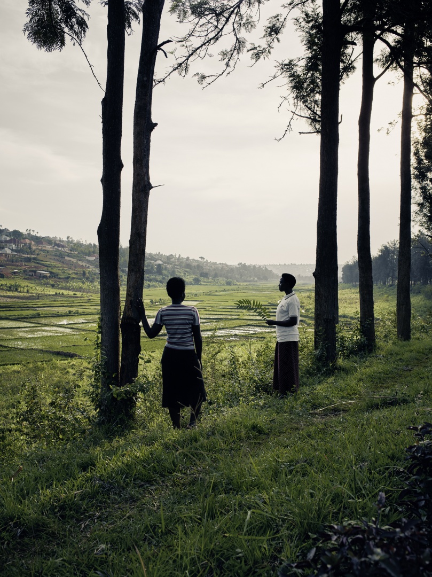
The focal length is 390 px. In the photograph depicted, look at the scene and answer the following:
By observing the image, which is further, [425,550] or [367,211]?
[367,211]

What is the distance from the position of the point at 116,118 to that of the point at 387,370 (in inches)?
240

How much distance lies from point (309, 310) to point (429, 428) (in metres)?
42.6

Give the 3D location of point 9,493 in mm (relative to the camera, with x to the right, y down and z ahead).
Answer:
(-1472, 1463, 2750)

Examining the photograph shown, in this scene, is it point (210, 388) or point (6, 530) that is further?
point (210, 388)

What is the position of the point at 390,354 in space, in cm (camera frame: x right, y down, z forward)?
(396, 150, 876)

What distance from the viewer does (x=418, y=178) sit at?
1586 cm

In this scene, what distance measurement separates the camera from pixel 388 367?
691 centimetres

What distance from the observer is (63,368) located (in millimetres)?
19891

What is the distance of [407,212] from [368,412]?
9.21 m

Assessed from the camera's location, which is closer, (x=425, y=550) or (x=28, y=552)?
(x=425, y=550)

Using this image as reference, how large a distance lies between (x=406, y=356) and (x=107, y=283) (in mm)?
6354

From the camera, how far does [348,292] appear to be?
79.7 metres

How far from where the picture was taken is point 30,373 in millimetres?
18844

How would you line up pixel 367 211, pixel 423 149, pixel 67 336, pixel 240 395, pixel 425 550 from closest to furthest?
pixel 425 550 < pixel 240 395 < pixel 367 211 < pixel 423 149 < pixel 67 336

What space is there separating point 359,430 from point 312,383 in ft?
10.2

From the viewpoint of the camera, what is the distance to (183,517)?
7.75 feet

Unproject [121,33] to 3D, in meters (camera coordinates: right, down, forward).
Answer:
(-1.45, -3.90, 5.91)

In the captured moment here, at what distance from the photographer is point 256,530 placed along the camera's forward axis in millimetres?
2137

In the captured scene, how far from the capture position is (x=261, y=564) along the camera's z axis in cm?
189

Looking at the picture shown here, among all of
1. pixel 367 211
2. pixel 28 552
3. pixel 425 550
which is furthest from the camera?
pixel 367 211

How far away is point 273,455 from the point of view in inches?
119

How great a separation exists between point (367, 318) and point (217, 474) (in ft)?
26.7
